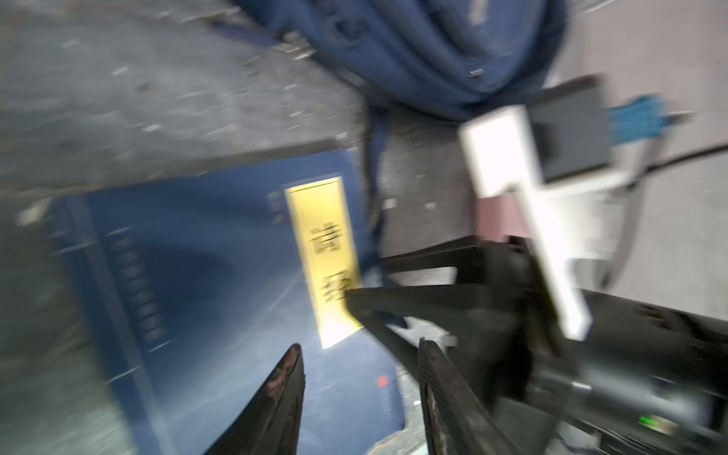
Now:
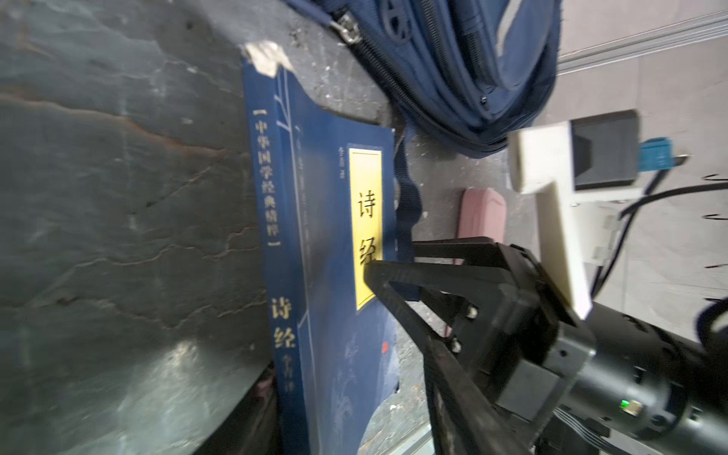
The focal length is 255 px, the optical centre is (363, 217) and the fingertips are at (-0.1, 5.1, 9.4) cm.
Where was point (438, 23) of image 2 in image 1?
[395, 12]
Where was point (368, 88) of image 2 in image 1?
[341, 93]
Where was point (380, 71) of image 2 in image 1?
[346, 75]
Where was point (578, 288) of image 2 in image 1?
[566, 297]
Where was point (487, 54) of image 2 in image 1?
[460, 27]
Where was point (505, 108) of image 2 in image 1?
[510, 74]
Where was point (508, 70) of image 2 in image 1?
[499, 35]
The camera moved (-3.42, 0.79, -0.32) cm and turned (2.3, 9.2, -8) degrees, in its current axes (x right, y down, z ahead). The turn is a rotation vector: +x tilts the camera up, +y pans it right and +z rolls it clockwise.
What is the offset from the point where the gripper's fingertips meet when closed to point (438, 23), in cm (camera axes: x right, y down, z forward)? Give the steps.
Same point in image 1: (395, 12)
Lens distortion: small
Corrected for the turn = (395, 12) rotated by (-2.3, -9.2, 8) degrees = (380, 35)
Parallax in x = 380 - 438 = -58 px
Pixels from centre = 380 - 363 = 17 px
Depth = (focal length × move right - pixels from centre × move ahead) / parallax = (255 × (-3.42) - 17 × (-0.32)) / (-58) = (-872.1 - (-5.44)) / (-58) = -866.66 / (-58) = 14.9 cm
Right of the camera ≈ 4.4 cm
Down from the camera ≈ -10.6 cm
Offset = (right, down, depth) - fingertips = (4.4, -10.6, 14.9) - (-0.1, 5.1, 9.4) = (4.5, -15.7, 5.5) cm
Between the fingers? no
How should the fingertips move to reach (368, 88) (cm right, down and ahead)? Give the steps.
Same point in image 1: (341, 93)
Lens distortion: small
Corrected for the turn = (341, 93) rotated by (-2.3, -9.2, 8) degrees = (317, 98)
Parallax in x = 317 - 368 = -51 px
Pixels from centre = 317 - 363 = -46 px
Depth = (focal length × move right - pixels from centre × move ahead) / parallax = (255 × (-3.42) - (-46) × (-0.32)) / (-51) = (-872.1 - 14.72) / (-51) = -886.82 / (-51) = 17.4 cm
Right of the camera ≈ 0.4 cm
Down from the camera ≈ -8.3 cm
Offset = (right, down, depth) - fingertips = (0.4, -8.3, 17.4) - (-0.1, 5.1, 9.4) = (0.5, -13.4, 8.0) cm
Between the fingers? no
